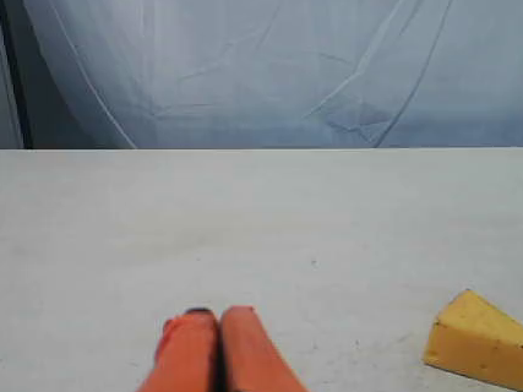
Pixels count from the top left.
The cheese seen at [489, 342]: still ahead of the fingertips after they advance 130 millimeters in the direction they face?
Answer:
Yes
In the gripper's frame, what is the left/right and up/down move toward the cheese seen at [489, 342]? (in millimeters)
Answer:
The in-plane displacement from the gripper axis to the cheese seen at [489, 342] amounts to 161 millimeters to the right and 134 millimeters down.
